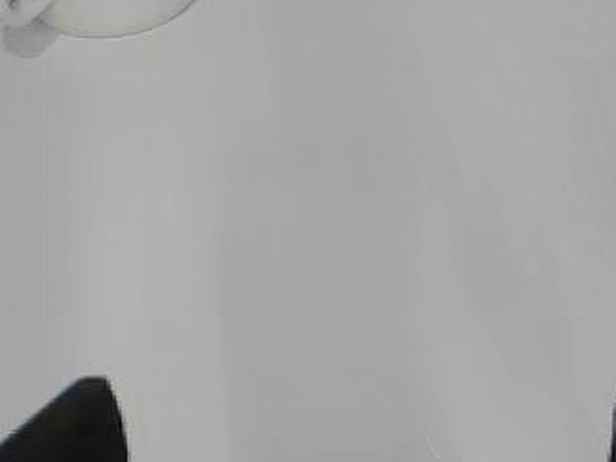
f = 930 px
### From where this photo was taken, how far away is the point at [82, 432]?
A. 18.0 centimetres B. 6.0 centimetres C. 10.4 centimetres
C.

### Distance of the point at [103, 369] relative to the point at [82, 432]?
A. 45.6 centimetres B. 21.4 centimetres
B.

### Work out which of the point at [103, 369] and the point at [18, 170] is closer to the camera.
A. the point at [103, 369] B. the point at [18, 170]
A.

